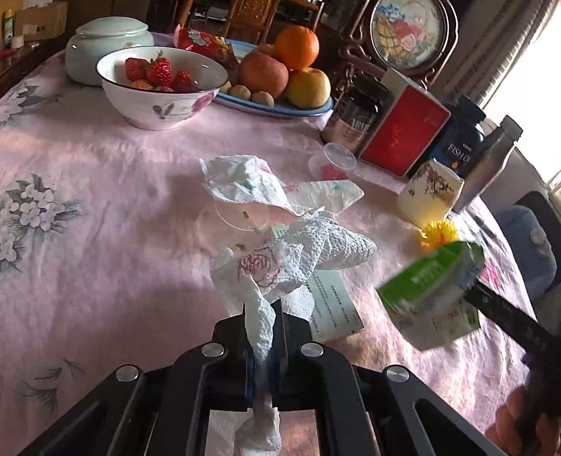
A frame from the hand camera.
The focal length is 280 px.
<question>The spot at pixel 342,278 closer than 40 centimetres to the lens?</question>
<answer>Yes.</answer>
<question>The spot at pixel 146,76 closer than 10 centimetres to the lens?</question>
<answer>No.</answer>
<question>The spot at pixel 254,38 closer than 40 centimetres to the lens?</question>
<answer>No.</answer>
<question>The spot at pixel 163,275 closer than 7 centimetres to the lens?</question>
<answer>No.</answer>
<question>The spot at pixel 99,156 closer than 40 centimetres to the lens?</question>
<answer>Yes.</answer>
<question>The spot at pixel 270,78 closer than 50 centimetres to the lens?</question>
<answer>Yes.</answer>
